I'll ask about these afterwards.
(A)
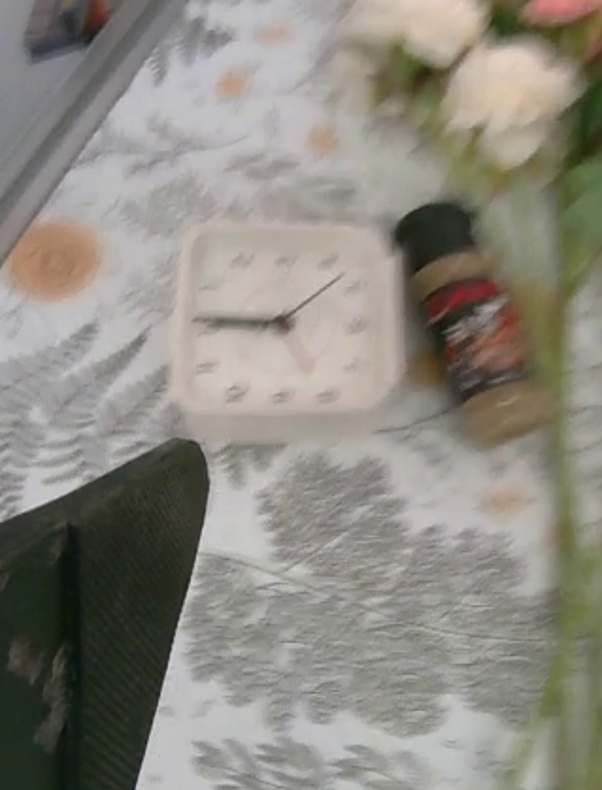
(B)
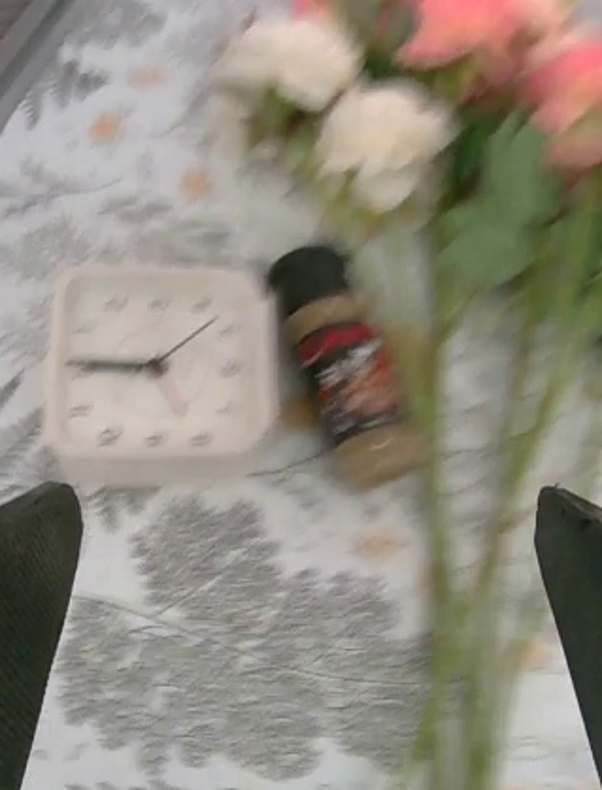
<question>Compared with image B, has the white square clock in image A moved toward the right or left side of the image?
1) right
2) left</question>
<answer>1)</answer>
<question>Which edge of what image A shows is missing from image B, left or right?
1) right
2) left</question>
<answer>2)</answer>
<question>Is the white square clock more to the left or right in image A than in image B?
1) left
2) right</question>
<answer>2)</answer>
